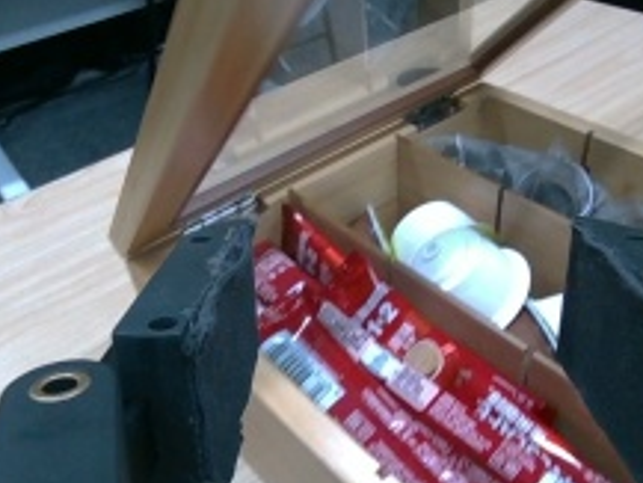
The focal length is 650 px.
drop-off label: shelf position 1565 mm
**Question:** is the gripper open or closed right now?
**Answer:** it's open, with a wide gap between the two dark fingers.

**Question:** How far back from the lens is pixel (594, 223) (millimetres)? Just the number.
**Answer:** 102

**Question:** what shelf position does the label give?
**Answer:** 1565 mm

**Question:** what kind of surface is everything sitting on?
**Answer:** a light wood-grain tabletop

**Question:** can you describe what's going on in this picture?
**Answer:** a gripper with two dark fingers is reaching over an open wooden box with a clear-windowed lid and divided compartments. one compartment is full of long red packets, another holds a white round plastic-looking item, and there's something in clear plastic towards the back. the box is on a light wooden table.

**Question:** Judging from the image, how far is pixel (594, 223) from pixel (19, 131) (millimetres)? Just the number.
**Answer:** 2146

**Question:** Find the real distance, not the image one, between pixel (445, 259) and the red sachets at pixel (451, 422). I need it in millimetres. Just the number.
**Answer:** 71

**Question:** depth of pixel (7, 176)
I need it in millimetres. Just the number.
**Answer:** 1732

